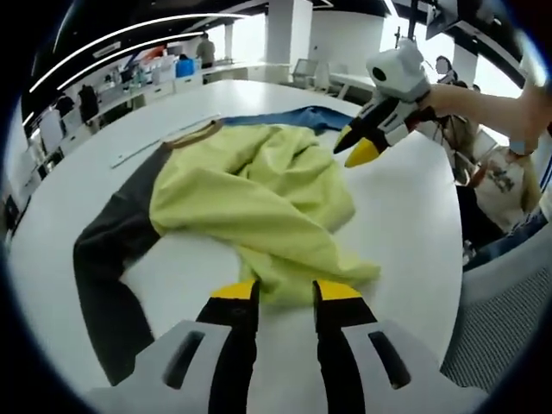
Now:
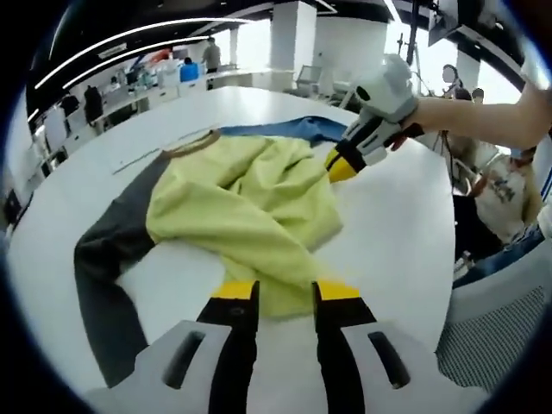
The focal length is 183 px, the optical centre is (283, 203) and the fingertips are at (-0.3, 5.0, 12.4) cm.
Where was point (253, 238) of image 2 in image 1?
[268, 223]
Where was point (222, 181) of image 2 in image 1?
[229, 168]
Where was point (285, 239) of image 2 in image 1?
[304, 222]
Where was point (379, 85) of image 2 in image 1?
[393, 67]
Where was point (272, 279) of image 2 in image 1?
[291, 265]
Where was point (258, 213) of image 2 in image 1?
[272, 197]
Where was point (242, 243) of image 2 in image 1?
[257, 229]
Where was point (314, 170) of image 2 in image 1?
[322, 157]
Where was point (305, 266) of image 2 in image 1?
[327, 249]
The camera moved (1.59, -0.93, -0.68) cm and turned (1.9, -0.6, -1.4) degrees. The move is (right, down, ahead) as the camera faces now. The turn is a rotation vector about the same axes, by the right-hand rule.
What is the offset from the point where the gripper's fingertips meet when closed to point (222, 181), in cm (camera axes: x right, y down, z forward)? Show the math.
Same point in image 1: (229, 168)
Lens distortion: too large to triangulate
Depth ≈ 22.8 cm
Right of the camera ≈ -8.0 cm
Down from the camera ≈ -2.9 cm
From the fingertips = (right, down, depth) − fingertips = (-8.0, -2.9, 22.8) − (-0.3, 5.0, 12.4) = (-7.7, -7.9, 10.4) cm
Between the fingers? no
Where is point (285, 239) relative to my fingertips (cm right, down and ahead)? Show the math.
Same point in image 1: (304, 222)
Lens distortion: small
Corrected for the turn = (304, 222) rotated by (-1.9, 0.6, 1.4) degrees = (305, 229)
Disparity in x = 305 − 285 = 20 px
Pixels from centre = 305 − 283 = 22 px
Depth = (focal length × move right − pixels from centre × move ahead) / disparity = (183 × 1.59 − 22 × (-0.68)) / 20 = (290.97 − (-14.96)) / 20 = 305.93 / 20 = 15.3 cm
Right of the camera = (x − centre x) × depth / focal length = (285 − 283) × 15.3 / 183 = 0.2 cm
Down from the camera = (y − centre y) × depth / focal length = (239 − 203) × 15.3 / 183 = 3.0 cm
From the fingertips = (right, down, depth) − fingertips = (0.2, 3.0, 15.3) − (-0.3, 5.0, 12.4) = (0.5, -2.0, 2.9) cm
Between the fingers? no
